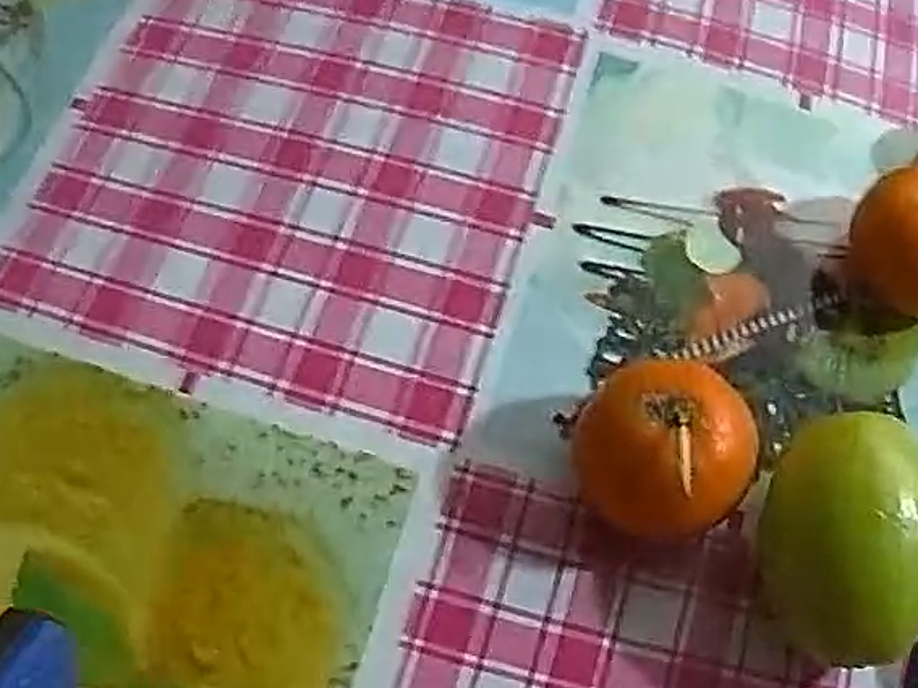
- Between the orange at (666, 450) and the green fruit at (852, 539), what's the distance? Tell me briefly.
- Straight line: 39 millimeters.
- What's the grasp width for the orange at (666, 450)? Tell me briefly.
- 37 millimeters
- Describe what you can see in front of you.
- Two orange citrus fruits and a rounded green fruit sit toward the right side of a surface covered with a patterned tablecloth. The cloth has pink and white checked panels alternating with printed pictures of food. The left side of the view is mostly clear, with a small blue and black item just showing at the bottom corner.
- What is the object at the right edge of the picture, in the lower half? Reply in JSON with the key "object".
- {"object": "green fruit"}
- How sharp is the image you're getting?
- Somewhat soft and blurry
